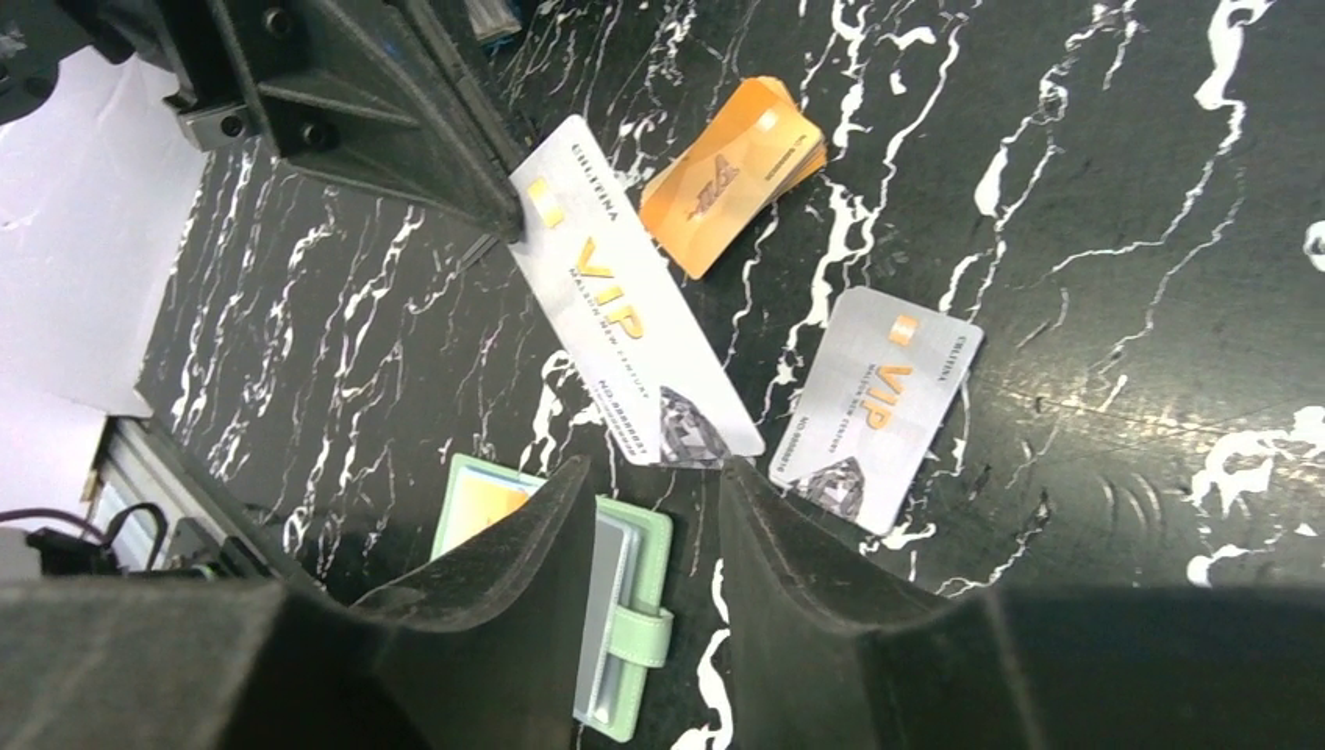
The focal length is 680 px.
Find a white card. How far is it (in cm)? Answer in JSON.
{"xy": [591, 261], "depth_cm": 16.2}
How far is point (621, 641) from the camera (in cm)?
30.1
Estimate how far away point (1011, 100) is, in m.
0.260
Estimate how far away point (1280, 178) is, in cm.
21.1
